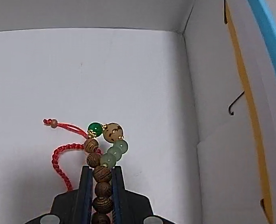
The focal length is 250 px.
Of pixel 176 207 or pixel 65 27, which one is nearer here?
pixel 176 207

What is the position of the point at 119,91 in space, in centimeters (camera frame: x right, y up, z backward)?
(-1.5, 1.7, -20.3)

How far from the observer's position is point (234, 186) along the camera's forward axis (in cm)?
13.0

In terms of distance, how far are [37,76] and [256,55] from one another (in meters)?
0.172

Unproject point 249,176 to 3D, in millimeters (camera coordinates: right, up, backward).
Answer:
(58, -32, -115)

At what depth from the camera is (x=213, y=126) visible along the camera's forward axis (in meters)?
0.166

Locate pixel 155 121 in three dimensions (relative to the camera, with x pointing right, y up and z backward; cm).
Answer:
(1.4, -0.8, -19.6)

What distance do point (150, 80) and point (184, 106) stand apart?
3.6 centimetres

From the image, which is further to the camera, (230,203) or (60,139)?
(60,139)

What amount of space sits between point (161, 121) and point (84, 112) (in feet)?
0.204

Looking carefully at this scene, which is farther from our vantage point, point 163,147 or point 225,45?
point 163,147

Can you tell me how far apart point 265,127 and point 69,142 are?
0.137 m

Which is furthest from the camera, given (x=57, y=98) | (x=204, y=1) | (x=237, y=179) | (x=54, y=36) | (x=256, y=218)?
(x=54, y=36)

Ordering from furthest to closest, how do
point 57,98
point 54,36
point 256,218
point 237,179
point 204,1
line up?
point 54,36 → point 57,98 → point 204,1 → point 237,179 → point 256,218

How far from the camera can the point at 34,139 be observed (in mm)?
179

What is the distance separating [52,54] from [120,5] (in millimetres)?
76

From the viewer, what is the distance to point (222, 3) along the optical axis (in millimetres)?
141

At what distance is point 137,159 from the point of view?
7.22 inches

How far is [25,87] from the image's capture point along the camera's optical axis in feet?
0.637

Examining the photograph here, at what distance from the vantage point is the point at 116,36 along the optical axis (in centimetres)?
22.5

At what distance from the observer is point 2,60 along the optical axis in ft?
0.661

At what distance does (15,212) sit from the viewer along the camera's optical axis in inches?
6.15

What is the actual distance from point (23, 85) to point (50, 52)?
0.040 meters
